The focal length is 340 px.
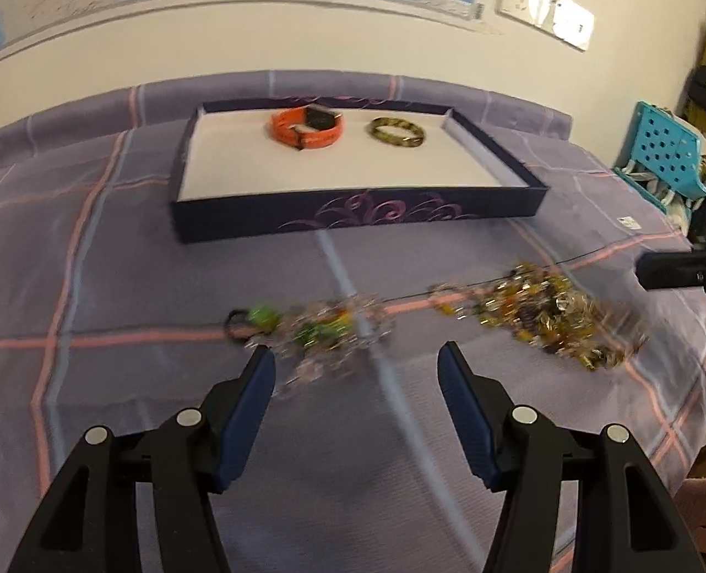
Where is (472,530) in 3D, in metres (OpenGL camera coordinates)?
(0.048, -0.101, -0.106)

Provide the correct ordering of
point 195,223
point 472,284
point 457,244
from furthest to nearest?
point 457,244, point 472,284, point 195,223

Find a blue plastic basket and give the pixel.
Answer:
[667,151]

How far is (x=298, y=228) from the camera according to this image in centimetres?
21.0

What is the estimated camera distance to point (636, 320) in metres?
0.199

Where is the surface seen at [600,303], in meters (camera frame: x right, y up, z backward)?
(0.187, -0.016, -0.206)

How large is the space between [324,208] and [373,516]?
169 mm

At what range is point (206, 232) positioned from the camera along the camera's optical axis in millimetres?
191

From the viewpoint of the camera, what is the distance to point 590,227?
28.0 cm

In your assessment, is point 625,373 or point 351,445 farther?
point 625,373

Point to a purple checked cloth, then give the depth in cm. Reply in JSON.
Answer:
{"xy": [76, 294], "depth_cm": 14.9}

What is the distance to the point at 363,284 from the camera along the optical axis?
191 millimetres

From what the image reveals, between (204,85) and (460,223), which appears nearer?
(460,223)

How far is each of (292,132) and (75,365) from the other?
247 mm

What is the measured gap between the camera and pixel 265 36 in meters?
0.313

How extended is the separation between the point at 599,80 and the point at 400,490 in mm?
820

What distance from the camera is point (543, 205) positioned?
293 mm

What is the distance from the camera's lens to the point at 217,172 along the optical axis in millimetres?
245

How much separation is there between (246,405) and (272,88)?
0.381m
